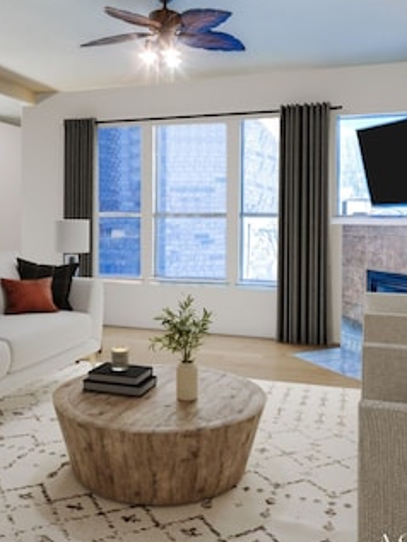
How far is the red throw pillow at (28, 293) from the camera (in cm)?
410.5
